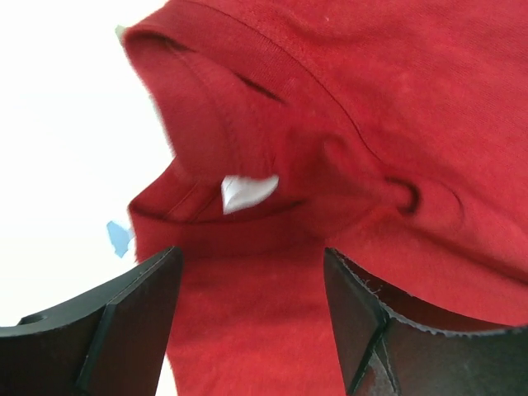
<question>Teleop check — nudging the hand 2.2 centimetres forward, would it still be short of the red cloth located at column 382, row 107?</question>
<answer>Yes.</answer>
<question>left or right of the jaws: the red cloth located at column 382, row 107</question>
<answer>Right.</answer>
